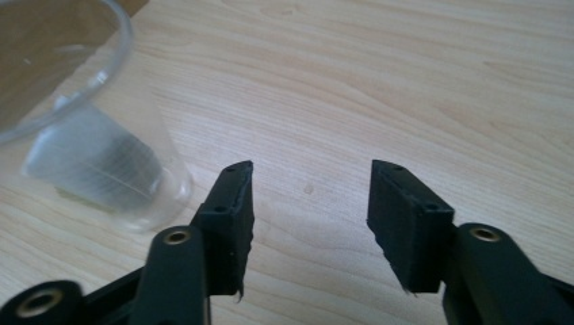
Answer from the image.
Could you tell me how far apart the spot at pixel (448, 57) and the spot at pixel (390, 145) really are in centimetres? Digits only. 9.5
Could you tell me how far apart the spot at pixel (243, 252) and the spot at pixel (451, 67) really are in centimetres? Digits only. 20.6
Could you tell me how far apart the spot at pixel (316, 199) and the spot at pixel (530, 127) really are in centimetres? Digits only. 14.2
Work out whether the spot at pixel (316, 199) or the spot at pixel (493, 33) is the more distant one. spot at pixel (493, 33)
